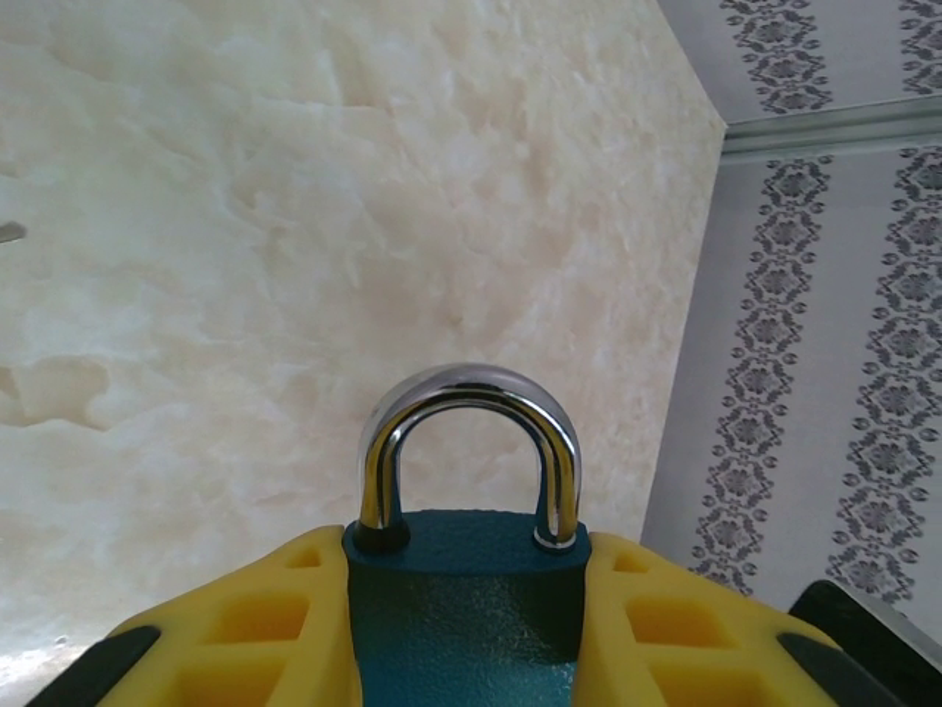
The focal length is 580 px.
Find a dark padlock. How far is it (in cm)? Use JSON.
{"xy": [468, 597], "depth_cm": 7.6}
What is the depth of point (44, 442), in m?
0.209
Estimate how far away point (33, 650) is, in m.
0.214
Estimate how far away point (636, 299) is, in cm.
56.3
